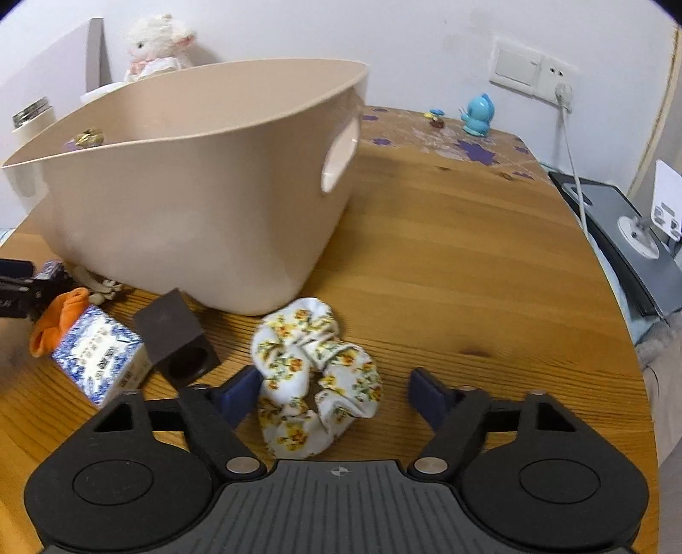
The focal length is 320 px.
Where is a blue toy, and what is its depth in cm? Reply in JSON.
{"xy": [479, 114], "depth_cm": 39.6}
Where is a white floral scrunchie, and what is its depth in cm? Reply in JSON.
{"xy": [294, 343], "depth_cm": 14.7}
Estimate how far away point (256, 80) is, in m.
0.245
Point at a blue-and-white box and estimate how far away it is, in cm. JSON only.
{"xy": [105, 358], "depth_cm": 14.1}
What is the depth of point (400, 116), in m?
0.456
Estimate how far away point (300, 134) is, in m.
0.113
